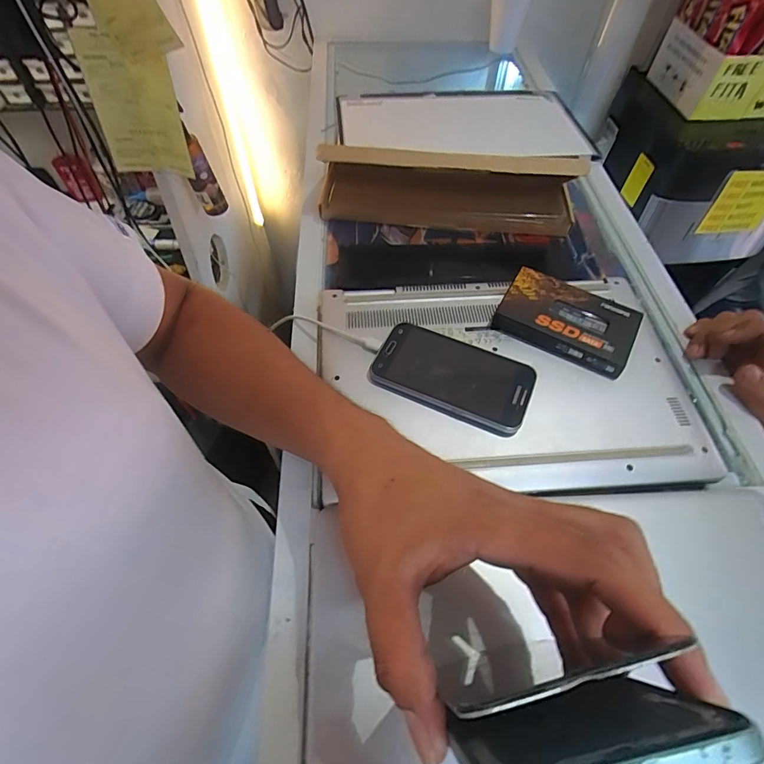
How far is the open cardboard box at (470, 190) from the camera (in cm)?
48.7
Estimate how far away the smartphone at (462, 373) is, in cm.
35.4
